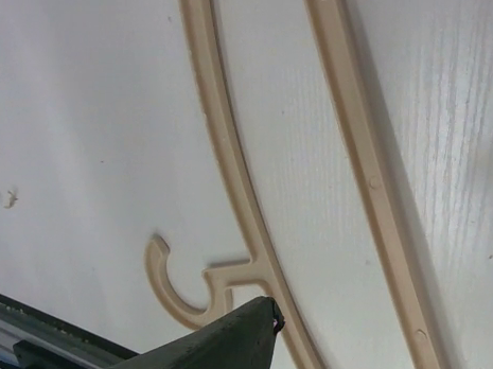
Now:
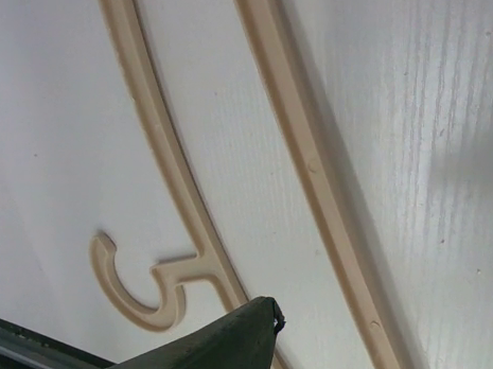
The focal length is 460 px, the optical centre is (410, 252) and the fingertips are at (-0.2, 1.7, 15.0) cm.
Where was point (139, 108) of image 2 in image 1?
[209, 123]
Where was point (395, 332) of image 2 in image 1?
[440, 341]
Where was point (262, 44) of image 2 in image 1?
[334, 70]
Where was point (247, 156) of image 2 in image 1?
[308, 170]
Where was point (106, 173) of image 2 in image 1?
[169, 181]
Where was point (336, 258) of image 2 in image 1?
[389, 268]
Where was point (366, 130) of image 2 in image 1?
[425, 152]
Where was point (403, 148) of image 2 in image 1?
[459, 170]
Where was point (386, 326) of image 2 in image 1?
[432, 335]
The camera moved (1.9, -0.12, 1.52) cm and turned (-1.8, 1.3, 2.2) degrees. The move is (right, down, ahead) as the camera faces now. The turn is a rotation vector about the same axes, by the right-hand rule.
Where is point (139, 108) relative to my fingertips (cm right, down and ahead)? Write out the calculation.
Same point in image 1: (209, 123)
Lens distortion: small
Without the rotation = (209, 123) rotated by (1.8, -1.3, -2.2) degrees = (189, 114)
Parallax in x = 189 - 139 = 50 px
Pixels from centre = 189 - 410 = -221 px
Depth = (focal length * move right - pixels from centre * move ahead) / parallax = (460 * 1.9 - (-221) * 1.52) / 50 = (874 - (-335.92)) / 50 = 1209.92 / 50 = 24.2 cm
Right of the camera: about -14.4 cm
Down from the camera: about -7.7 cm
Offset = (right, down, depth) - fingertips = (-14.4, -7.7, 24.2) - (-0.2, 1.7, 15.0) = (-14.2, -9.4, 9.2) cm
Would the fingertips close on that exact spot? no
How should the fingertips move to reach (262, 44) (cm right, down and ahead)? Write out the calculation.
Same point in image 1: (334, 70)
Lens distortion: small
Without the rotation = (334, 70) rotated by (1.8, -1.3, -2.2) degrees = (315, 56)
Parallax in x = 315 - 262 = 53 px
Pixels from centre = 315 - 410 = -95 px
Depth = (focal length * move right - pixels from centre * move ahead) / parallax = (460 * 1.9 - (-95) * 1.52) / 53 = (874 - (-144.4)) / 53 = 1018.4 / 53 = 19.2 cm
Right of the camera = (x - centre x) * depth / focal length = (262 - 410) * 19.2 / 460 = -6.2 cm
Down from the camera = (y - centre y) * depth / focal length = (44 - 252) * 19.2 / 460 = -8.7 cm
Offset = (right, down, depth) - fingertips = (-6.2, -8.7, 19.2) - (-0.2, 1.7, 15.0) = (-6.0, -10.4, 4.2) cm
Would the fingertips close on that exact spot? no
